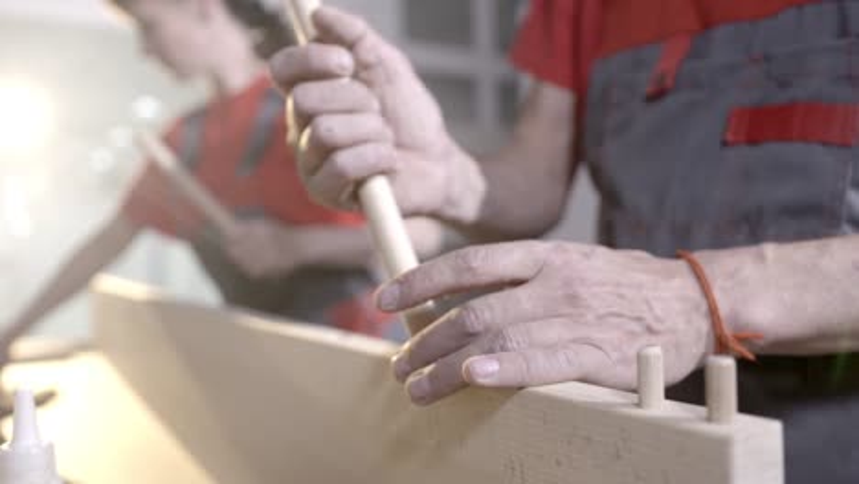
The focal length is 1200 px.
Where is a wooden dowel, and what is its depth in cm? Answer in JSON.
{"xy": [186, 182], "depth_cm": 126.8}
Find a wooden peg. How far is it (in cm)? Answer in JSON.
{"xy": [720, 389], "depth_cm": 61.7}
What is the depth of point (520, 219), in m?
1.03
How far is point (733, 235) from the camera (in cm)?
86.9
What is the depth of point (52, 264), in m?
1.23
